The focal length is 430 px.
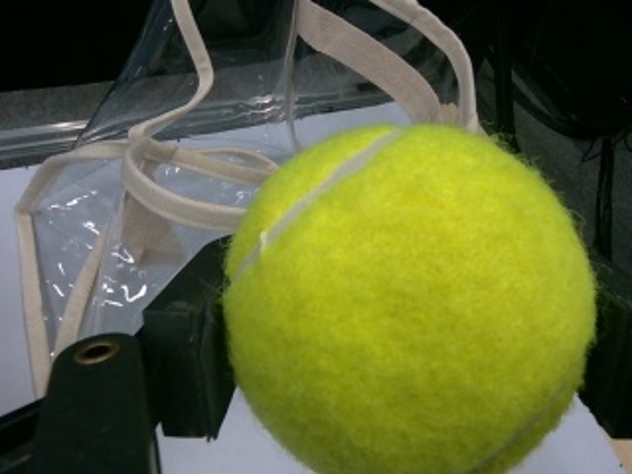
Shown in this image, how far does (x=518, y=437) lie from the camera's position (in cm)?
6.2

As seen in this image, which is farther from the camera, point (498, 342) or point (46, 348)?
point (46, 348)

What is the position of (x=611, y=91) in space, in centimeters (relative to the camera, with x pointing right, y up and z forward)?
(93.7, 46.2, 127.1)

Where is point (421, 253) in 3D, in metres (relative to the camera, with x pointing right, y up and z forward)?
(0.015, -0.002, 0.060)

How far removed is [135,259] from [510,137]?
53.43 inches

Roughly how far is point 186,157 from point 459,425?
8.35 inches

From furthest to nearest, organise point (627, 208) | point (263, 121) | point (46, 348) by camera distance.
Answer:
1. point (627, 208)
2. point (263, 121)
3. point (46, 348)

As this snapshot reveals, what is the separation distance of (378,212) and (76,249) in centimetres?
35.8

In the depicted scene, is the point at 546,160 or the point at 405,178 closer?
the point at 405,178

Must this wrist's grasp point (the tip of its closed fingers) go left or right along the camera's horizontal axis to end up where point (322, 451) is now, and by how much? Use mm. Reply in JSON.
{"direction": "left", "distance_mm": 18}

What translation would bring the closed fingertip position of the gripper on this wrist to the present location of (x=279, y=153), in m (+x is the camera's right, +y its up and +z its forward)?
(-0.054, 0.089, 0.319)

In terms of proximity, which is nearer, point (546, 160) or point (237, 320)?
point (237, 320)

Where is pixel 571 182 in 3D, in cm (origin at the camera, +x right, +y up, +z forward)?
(82.1, 17.5, 130.2)

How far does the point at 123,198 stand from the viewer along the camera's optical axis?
233 mm

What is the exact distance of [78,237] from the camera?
36.5 centimetres

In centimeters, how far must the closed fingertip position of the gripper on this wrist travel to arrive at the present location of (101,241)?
18.6

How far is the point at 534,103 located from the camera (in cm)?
146.7

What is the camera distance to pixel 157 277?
0.352 metres

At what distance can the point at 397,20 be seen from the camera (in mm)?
272

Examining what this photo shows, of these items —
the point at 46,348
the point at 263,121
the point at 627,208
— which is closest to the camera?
the point at 46,348

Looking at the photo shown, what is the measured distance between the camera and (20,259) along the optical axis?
34.9 cm

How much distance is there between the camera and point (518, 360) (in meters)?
0.058

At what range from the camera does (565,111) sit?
1.427 m

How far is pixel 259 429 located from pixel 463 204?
286mm

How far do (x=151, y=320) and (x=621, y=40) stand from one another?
1563 mm

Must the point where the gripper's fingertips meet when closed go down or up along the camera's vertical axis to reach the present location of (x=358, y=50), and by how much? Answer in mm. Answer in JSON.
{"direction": "up", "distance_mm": 128}

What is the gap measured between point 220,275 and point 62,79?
4.549ft
